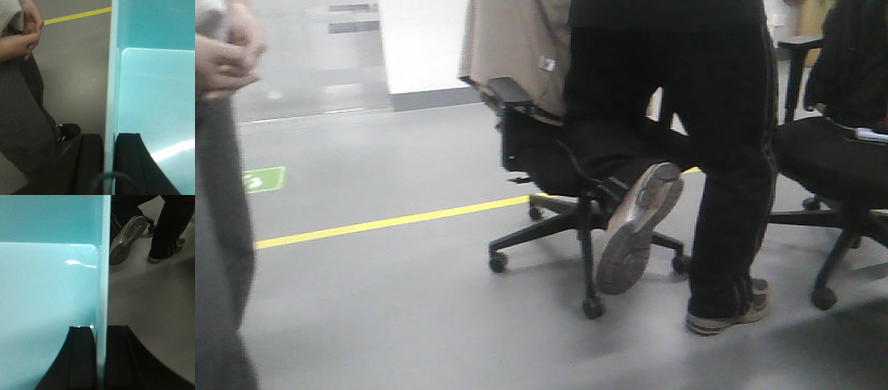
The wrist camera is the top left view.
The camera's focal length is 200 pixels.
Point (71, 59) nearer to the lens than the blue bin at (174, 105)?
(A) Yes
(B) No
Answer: (B)
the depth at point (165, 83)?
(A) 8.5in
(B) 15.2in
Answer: (A)
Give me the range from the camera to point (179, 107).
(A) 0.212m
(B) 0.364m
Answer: (A)
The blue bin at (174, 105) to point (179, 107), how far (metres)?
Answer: 0.004m.
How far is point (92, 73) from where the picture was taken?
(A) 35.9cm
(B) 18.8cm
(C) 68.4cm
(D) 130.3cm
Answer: (D)
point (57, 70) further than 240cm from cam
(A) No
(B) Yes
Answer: (A)
